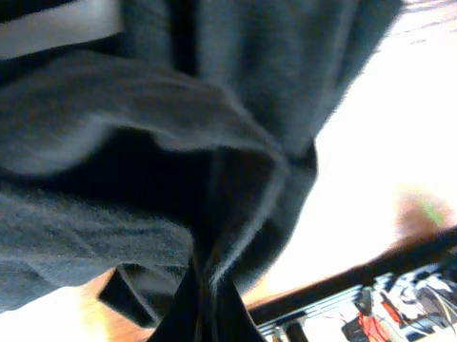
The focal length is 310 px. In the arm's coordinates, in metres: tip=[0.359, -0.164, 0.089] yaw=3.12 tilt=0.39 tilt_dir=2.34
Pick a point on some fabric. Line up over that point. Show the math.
Fabric: pixel (110, 152)
Going straight down, the gripper lands at: (167, 148)
Gap right in the image ≈ -0.026 m
Gap up in the image ≈ 0.003 m
Image right, in the arm's axes = (cos(yaw), sin(yaw)) = (cos(3.12), sin(3.12)) = (-1.000, 0.022)
Image up, in the arm's axes = (-sin(yaw), cos(yaw)) = (-0.022, -1.000)
Move = gap right × image right + gap up × image up = -0.026 × (-1.000, 0.022) + 0.003 × (-0.022, -1.000) = (0.026, -0.004) m
Goal = tip + move = (0.359, -0.164) + (0.026, -0.004) = (0.385, -0.168) m
Length of the move = √(0.026² + (-0.004)²) = 0.026 m
Lined up to begin with (within 0.02 m)? 0.026 ≥ 0.02, so no
